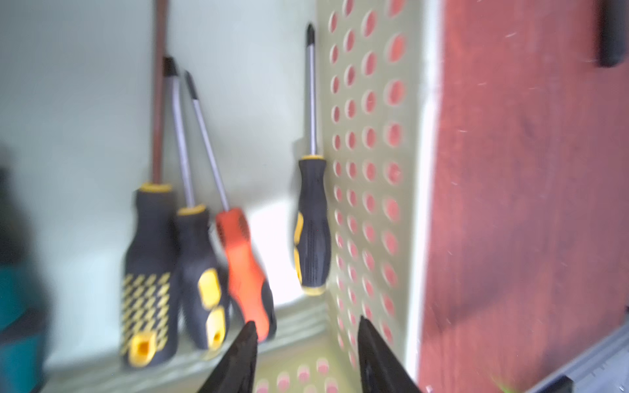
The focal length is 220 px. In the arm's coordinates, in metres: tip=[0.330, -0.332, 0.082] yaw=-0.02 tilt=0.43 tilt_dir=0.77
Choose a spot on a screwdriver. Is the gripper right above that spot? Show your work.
Screwdriver: at (313, 250)
Where the gripper would land: (278, 260)
Gap right in the image ≈ 0.019 m
Gap up in the image ≈ 0.013 m
Image right, in the arm's axes = (cos(yaw), sin(yaw)) = (cos(-0.02), sin(-0.02)) = (1.000, -0.020)
Image up, in the arm's axes = (-sin(yaw), cos(yaw)) = (0.020, 1.000)
Move = gap right · image right + gap up · image up = 0.019 · (1.000, -0.020) + 0.013 · (0.020, 1.000) = (0.019, 0.013) m
Goal = tip + move = (0.330, -0.332) + (0.019, 0.013) = (0.349, -0.319) m
Distance to move = √(0.019² + 0.013²) = 0.023 m
Lined up (within 0.02 m)? 0.023 ≥ 0.02, so no
